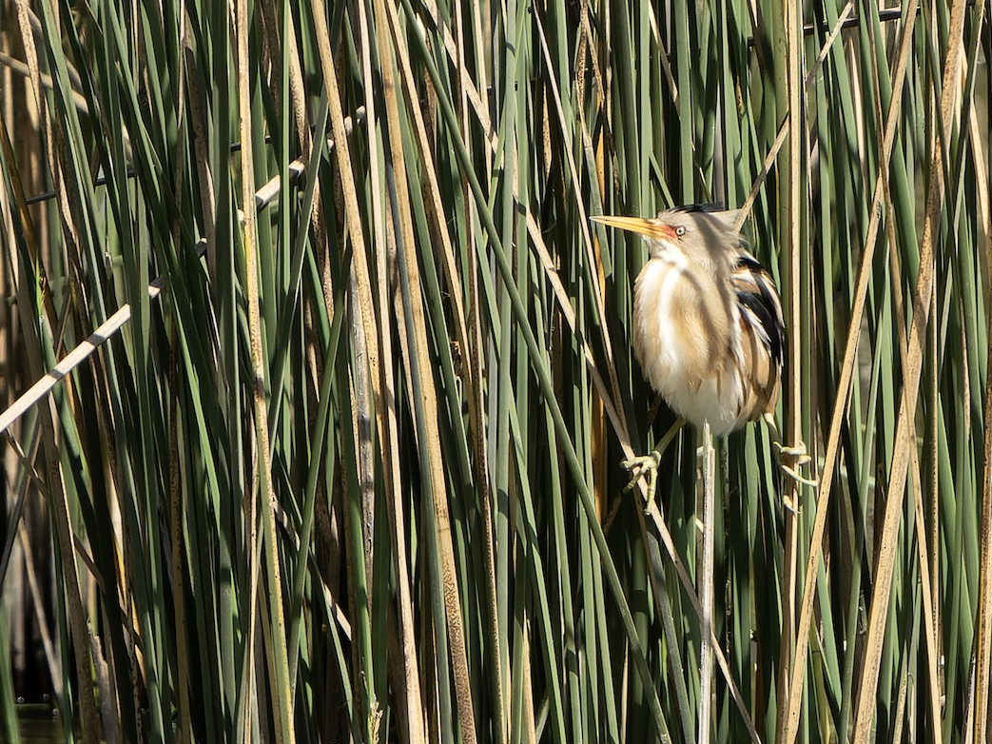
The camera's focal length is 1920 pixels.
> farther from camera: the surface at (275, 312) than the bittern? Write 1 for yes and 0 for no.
0
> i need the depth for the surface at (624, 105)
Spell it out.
one hundred eight centimetres
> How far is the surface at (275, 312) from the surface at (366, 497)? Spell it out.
twelve centimetres
